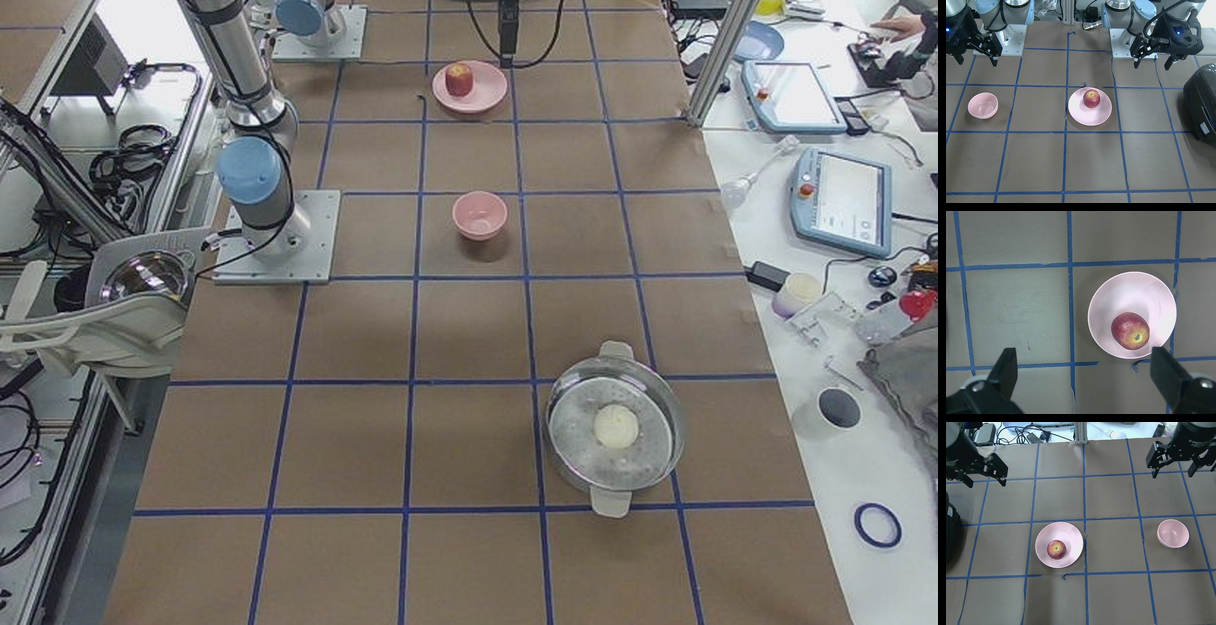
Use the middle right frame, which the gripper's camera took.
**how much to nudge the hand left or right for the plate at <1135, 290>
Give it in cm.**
13.4 centimeters right

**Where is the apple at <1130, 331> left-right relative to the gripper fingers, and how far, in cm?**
10.9 centimeters right

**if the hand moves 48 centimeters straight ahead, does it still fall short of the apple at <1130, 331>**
No

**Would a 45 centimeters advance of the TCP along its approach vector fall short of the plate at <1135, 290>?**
No

